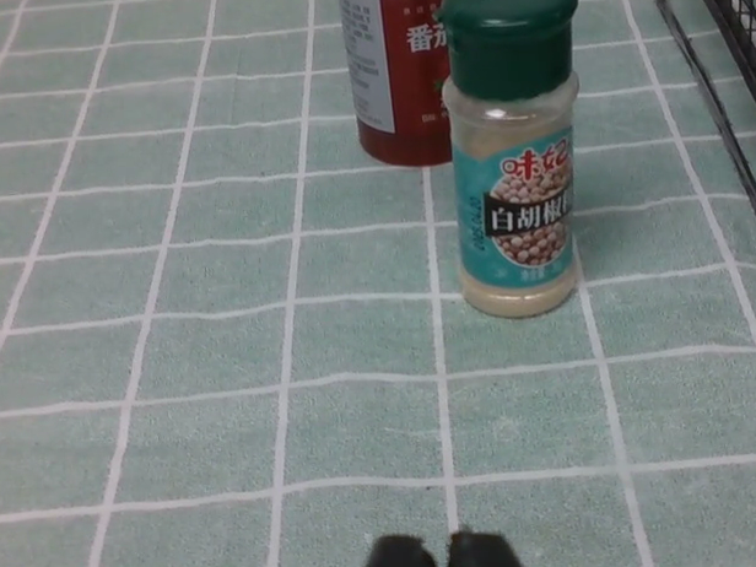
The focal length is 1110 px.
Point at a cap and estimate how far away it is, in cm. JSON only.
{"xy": [505, 15], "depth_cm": 29.1}
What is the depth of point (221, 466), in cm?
31.6
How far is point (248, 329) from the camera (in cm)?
35.8
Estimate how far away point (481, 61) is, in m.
0.299
